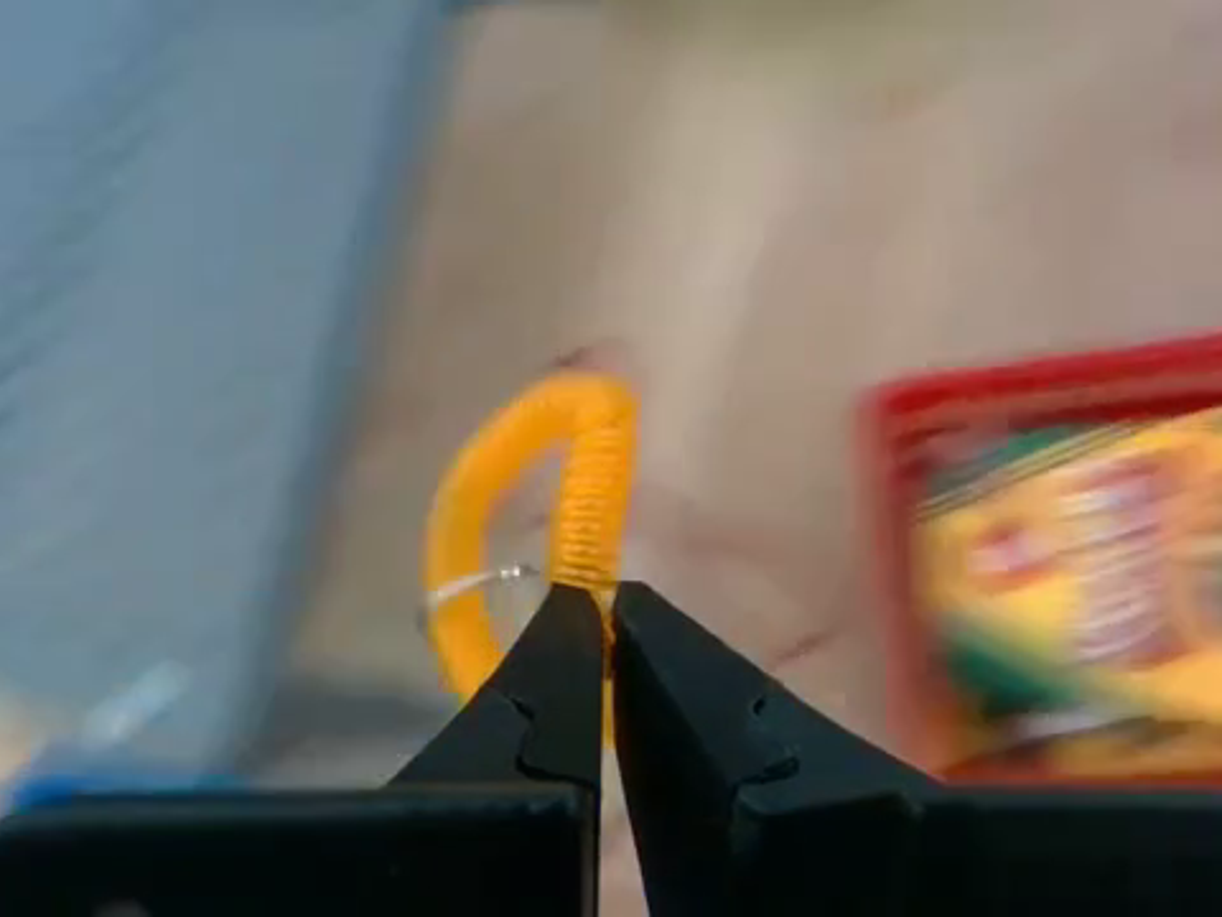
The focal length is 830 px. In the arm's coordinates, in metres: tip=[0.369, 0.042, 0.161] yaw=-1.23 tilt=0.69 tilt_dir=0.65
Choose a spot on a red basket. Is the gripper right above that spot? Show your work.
Red basket: at (1157, 380)
Going straight down, the gripper lands at: (686, 677)
Offset right in the image ≈ 0.123 m
Offset up in the image ≈ 0.067 m
Image right, in the arm's axes = (cos(yaw), sin(yaw)) = (cos(-1.23), sin(-1.23)) = (0.334, -0.942)
Image up, in the arm's axes = (-sin(yaw), cos(yaw)) = (0.942, 0.334)
Move = offset right × image right + offset up × image up = 0.123 × (0.334, -0.942) + 0.067 × (0.942, 0.334) = (0.104, -0.093) m
Target = tip + move = (0.369, 0.042) + (0.104, -0.093) = (0.473, -0.051) m
Length of the move = √(0.104² + (-0.093)²) = 0.140 m
Lined up (within 0.02 m)? 0.140 ≥ 0.02, so no
